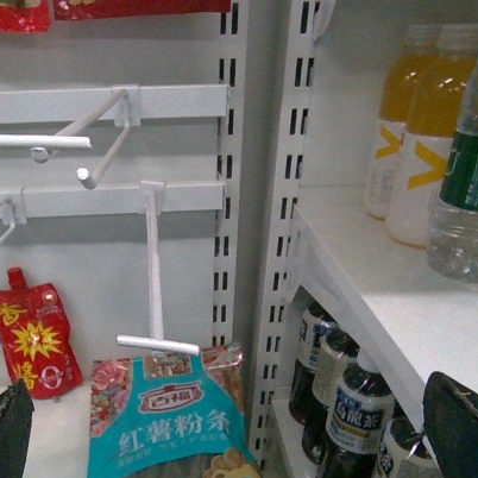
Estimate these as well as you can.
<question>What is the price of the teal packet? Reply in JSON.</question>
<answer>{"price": null, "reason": "can't tell from the photo"}</answer>
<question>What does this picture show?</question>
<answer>A gripper camera's view of white store shelving, with bagged goods and empty display hooks on the left and bottled drinks on the right.</answer>
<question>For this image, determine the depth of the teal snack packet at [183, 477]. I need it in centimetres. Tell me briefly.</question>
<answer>Looks like 45.7 centimeters.</answer>
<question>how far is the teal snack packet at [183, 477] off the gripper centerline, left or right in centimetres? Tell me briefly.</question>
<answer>My estimate is 0.5 centimeters to the left.</answer>
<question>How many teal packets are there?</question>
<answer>There is one teal packet.</answer>
